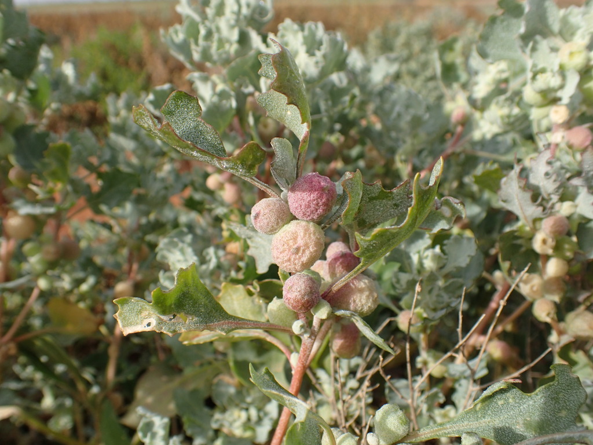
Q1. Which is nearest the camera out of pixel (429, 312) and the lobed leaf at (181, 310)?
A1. Comparing pixel (429, 312) and the lobed leaf at (181, 310), the smaller distance from the camera belongs to the lobed leaf at (181, 310).

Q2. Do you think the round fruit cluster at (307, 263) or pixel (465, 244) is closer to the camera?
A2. Between the round fruit cluster at (307, 263) and pixel (465, 244), the one closer to the camera is the round fruit cluster at (307, 263).

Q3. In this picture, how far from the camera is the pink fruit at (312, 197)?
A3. In camera coordinates, the pink fruit at (312, 197) has a depth of 114 mm.

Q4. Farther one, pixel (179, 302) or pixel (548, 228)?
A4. Of pixel (179, 302) and pixel (548, 228), the one farther from the camera is pixel (548, 228).

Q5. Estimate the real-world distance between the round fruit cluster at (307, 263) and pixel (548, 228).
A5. The distance from the round fruit cluster at (307, 263) to pixel (548, 228) is 62 mm.

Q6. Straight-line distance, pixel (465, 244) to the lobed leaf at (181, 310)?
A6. The actual distance between pixel (465, 244) and the lobed leaf at (181, 310) is close to 68 mm.

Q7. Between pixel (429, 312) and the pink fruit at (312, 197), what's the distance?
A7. Straight-line distance, pixel (429, 312) to the pink fruit at (312, 197): 56 mm.

